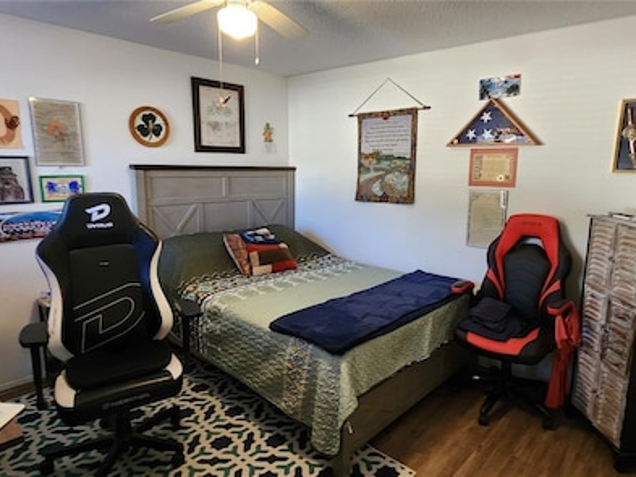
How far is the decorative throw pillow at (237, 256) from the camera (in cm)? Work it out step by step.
Edges: (228, 232), (249, 275)
True size ~ 39.2 cm
Apparent size = sqrt((249 - 228)**2 + (275 - 232)**2) = 48 px
Focal length ~ 400 px
Depth = focal length * true size / apparent size = 400 * 39.2 / 48 = 326.7 cm
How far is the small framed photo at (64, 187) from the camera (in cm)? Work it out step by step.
Edges: (39, 188), (84, 187)
True size ~ 31.9 cm
Apparent size = sqrt((84 - 39)**2 + (188 - 187)**2) = 45 px
Depth = focal length * true size / apparent size = 400 * 31.9 / 45 = 283.6 cm
